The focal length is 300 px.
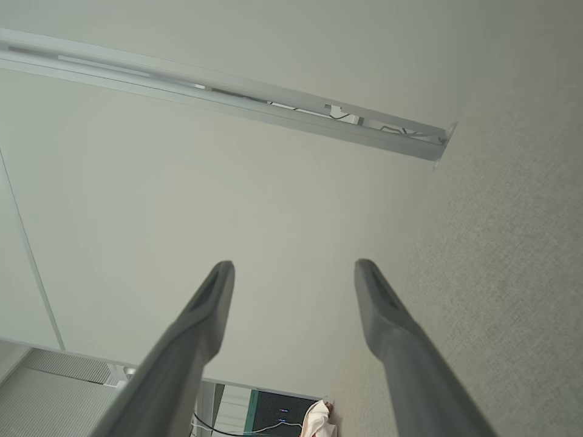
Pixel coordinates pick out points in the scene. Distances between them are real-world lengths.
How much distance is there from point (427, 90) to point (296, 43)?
27.2cm

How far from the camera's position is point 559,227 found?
177 millimetres

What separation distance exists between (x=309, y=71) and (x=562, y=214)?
21.00 inches

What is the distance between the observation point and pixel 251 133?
0.67 m

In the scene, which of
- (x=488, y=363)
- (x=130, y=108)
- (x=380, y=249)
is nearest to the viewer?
(x=488, y=363)

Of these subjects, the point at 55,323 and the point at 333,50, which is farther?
the point at 55,323

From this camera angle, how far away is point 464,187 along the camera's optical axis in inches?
11.68

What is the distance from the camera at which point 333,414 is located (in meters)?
0.54

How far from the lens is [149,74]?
0.62 metres

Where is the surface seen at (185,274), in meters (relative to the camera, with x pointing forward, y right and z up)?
(0.863, -0.311, -0.163)

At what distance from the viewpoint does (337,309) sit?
894mm

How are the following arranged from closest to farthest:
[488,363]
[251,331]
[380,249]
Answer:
[488,363] → [380,249] → [251,331]

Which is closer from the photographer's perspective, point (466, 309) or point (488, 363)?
point (488, 363)

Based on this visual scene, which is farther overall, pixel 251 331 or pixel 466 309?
pixel 251 331

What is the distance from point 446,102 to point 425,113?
0.138ft

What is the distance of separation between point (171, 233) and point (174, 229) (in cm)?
1.9

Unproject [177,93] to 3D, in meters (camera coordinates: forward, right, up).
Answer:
(0.629, -0.234, 0.253)

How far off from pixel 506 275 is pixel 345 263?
1.991 ft

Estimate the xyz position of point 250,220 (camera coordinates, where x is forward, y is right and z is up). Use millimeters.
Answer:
(768, -107, -5)

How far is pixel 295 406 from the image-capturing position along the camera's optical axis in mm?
1989

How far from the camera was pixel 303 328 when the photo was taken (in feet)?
3.10

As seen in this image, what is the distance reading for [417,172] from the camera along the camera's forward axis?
680 mm

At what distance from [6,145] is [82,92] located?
0.26 m
